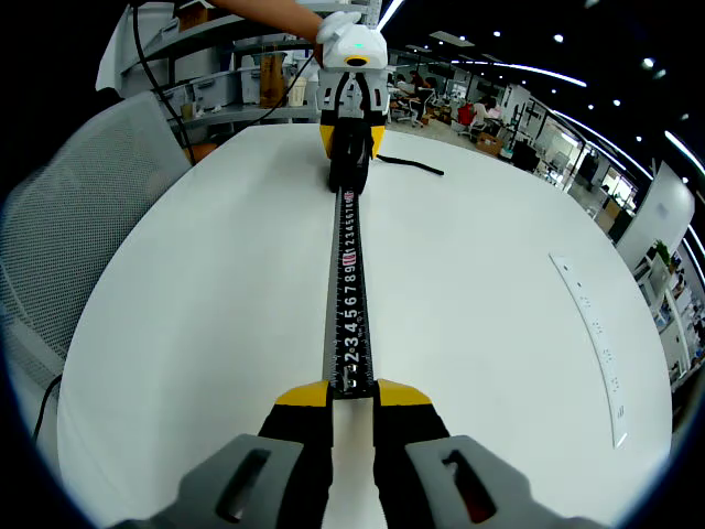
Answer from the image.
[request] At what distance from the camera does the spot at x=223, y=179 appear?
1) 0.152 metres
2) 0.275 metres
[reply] 2) 0.275 metres
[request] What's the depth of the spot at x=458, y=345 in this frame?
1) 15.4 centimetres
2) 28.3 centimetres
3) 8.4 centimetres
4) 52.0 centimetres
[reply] 1) 15.4 centimetres
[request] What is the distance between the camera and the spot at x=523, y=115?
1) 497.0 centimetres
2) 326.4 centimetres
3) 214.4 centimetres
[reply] 2) 326.4 centimetres
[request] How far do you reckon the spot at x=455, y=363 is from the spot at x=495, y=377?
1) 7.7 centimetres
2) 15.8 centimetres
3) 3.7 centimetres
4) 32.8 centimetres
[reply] 3) 3.7 centimetres
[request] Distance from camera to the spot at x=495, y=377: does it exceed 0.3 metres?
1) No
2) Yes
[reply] 1) No
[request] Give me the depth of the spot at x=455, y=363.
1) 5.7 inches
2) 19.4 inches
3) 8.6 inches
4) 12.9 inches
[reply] 1) 5.7 inches
